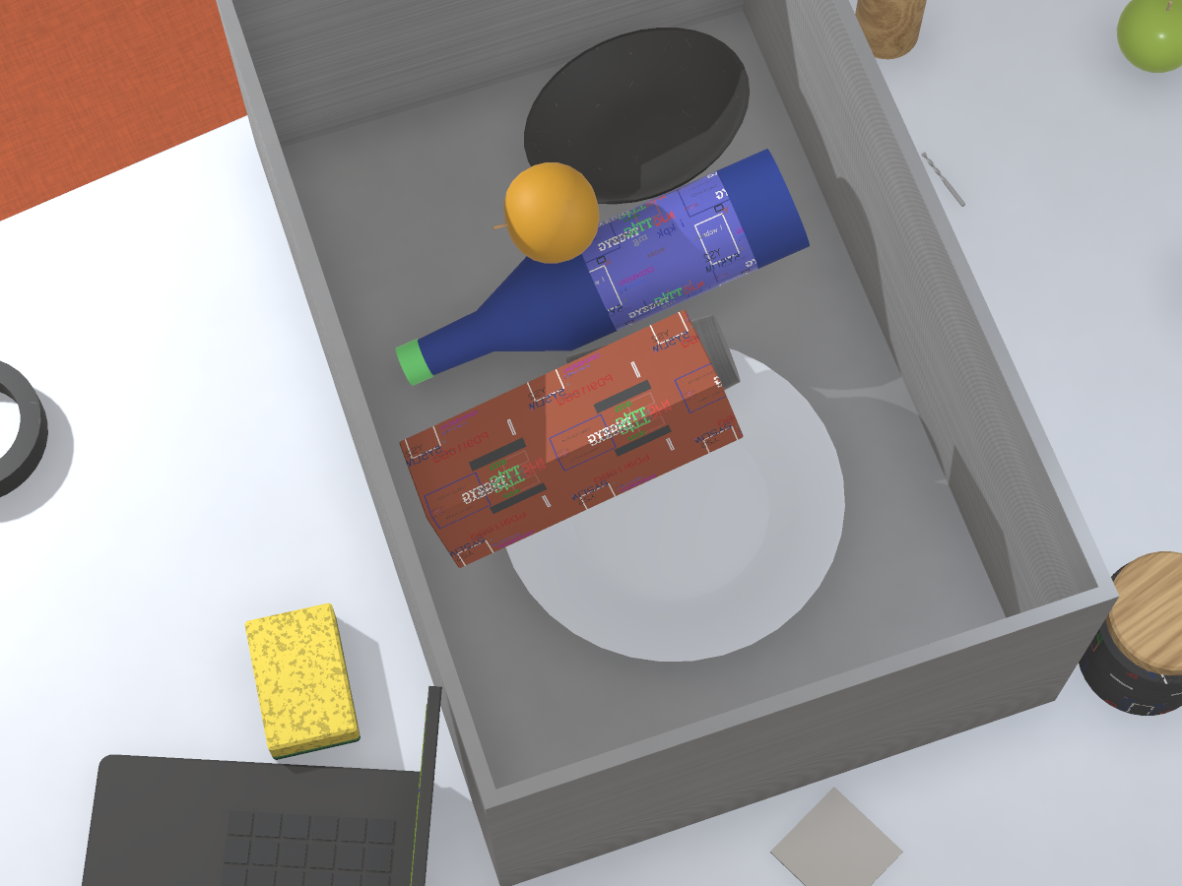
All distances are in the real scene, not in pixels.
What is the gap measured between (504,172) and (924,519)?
41.1 cm

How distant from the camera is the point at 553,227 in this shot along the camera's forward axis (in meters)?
1.605

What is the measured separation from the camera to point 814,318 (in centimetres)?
172.4

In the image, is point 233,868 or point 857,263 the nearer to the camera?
point 233,868

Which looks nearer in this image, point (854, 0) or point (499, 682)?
point (499, 682)

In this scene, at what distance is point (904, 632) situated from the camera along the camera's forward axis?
1.630 metres

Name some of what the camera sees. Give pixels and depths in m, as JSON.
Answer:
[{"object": "bottle", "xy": [627, 270], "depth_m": 1.646}, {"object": "sponge", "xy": [301, 681], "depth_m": 1.594}]

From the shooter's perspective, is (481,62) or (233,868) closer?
(233,868)

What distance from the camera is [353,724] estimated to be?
1582 mm

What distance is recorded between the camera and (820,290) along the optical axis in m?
1.733

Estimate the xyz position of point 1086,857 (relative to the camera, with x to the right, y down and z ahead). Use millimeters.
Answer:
(331, 278, 1572)

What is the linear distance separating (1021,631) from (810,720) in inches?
5.45

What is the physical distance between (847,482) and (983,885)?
0.978 feet

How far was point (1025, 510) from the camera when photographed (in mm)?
1510

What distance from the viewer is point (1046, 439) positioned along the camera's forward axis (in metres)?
1.451

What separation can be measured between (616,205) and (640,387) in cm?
26.7

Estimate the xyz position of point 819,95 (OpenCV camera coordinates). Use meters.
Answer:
(0.164, -0.249, 1.687)

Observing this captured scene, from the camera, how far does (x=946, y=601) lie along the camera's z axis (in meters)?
1.639
